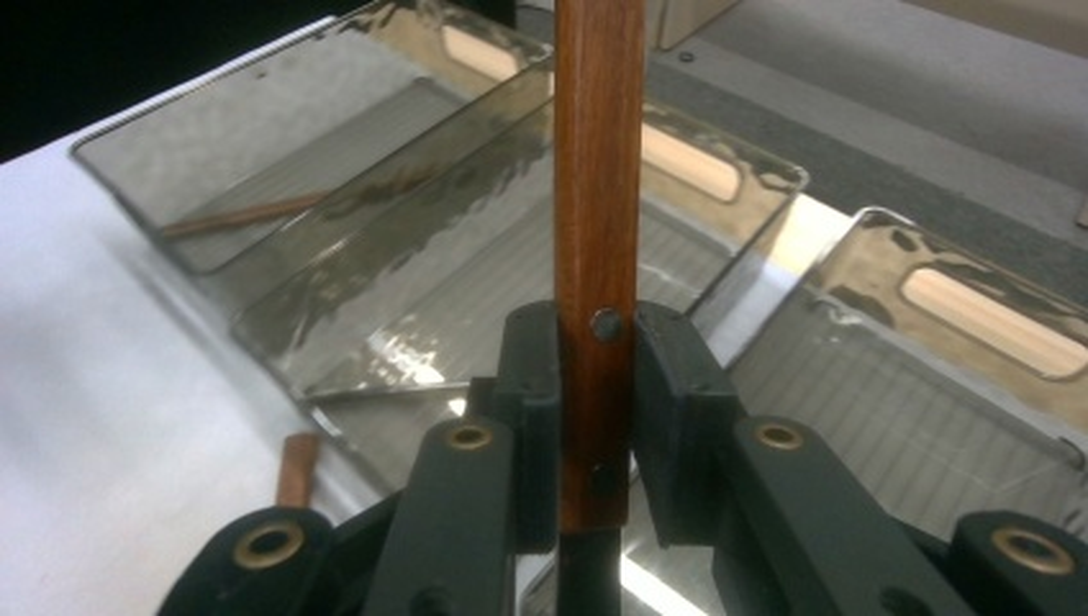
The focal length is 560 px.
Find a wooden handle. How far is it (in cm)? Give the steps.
Location: (609, 198)
Edges: (558, 265), (635, 267)
Size in pixels = sqrt((635 - 558)^2 + (267 - 265)^2) = 77 px
Physical size: about 1.2 cm
Distance = focal length * physical size / size in pixels = 560 * 1.2 / 77 = 8.7 cm
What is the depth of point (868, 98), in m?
1.607
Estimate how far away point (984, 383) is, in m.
0.300
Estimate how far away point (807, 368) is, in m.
0.318
